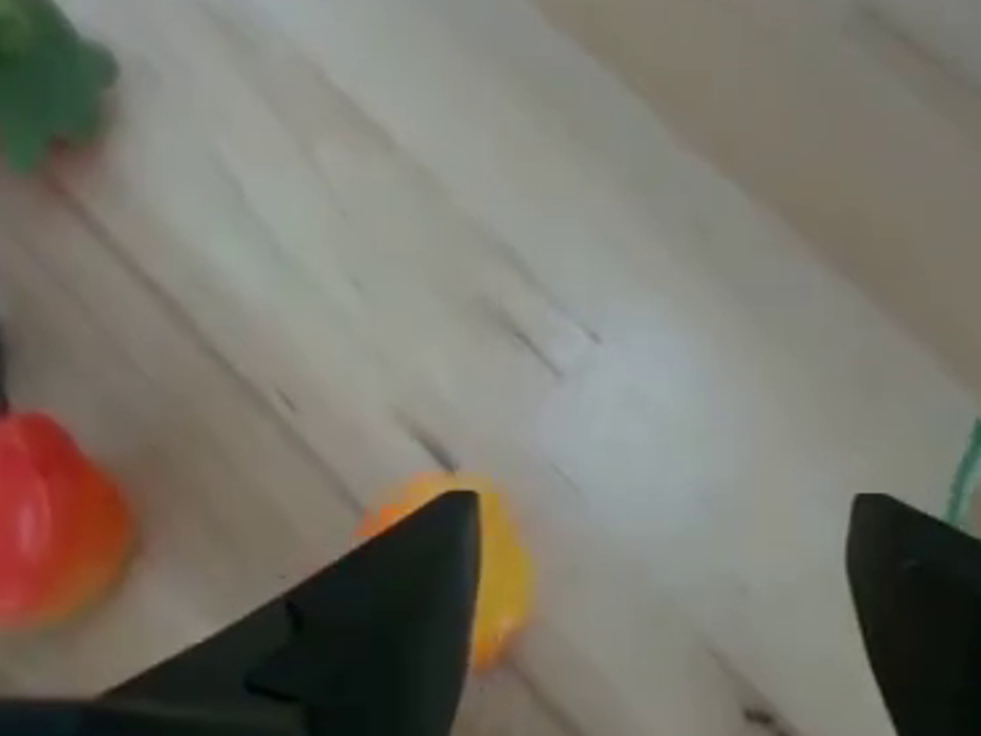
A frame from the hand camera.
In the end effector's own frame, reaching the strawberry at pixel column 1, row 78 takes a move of 11.3 cm left, 5.2 cm up and 6.4 cm forward.
